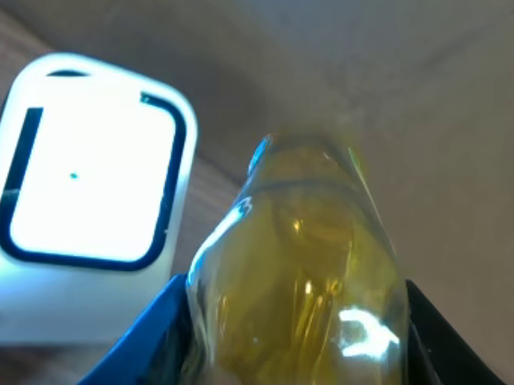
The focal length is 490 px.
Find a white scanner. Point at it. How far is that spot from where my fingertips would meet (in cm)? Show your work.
Where the fingertips would meet: at (307, 303), depth ≈ 9.5 cm
White scanner: at (80, 210), depth ≈ 20.8 cm
Forward = object depth - fingertip depth = 20.8 - 9.5 = 11.3 cm
Right of the fingertips ≈ -9.8 cm
Down from the fingertips ≈ 0.2 cm
Total distance = √(forward² + right² + down²) = √(11.3² + (-9.8)² + 0.2²) = 15.0 cm
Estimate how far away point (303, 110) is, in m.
0.30
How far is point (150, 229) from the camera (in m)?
0.23
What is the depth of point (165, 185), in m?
0.23
